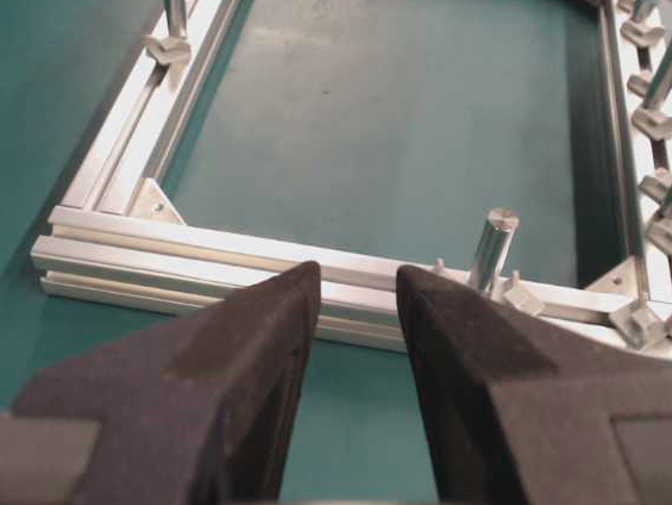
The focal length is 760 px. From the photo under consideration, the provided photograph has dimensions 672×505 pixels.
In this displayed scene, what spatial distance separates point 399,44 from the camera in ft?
1.638

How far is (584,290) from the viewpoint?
1.130ft

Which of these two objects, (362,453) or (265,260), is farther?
(265,260)

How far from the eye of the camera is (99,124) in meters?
0.433

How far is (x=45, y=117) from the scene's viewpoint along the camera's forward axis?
1.422ft

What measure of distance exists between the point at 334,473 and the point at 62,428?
25.0cm

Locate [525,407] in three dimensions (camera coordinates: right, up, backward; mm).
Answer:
(19, -15, -75)

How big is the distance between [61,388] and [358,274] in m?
0.270

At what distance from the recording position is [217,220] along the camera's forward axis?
15.41 inches

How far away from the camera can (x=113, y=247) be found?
0.349 meters

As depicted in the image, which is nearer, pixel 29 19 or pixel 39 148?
pixel 39 148

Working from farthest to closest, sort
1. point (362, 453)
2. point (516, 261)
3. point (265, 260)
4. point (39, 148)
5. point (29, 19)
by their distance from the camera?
point (29, 19) > point (39, 148) > point (516, 261) > point (265, 260) > point (362, 453)

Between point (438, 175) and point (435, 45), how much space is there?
0.122m

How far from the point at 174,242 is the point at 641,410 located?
0.957 feet

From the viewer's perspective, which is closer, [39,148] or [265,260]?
[265,260]

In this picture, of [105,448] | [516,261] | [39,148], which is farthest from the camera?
[39,148]

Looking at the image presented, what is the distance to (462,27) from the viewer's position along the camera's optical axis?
20.34 inches

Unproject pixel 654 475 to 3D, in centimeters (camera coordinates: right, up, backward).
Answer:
(2.8, -2.0, -6.6)

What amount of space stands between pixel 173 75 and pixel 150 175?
70 mm

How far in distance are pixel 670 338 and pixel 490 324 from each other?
0.849 feet

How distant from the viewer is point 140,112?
0.411 m

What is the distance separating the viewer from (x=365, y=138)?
43.9 centimetres

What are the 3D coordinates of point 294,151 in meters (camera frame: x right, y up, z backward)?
(-0.024, 0.057, -0.428)
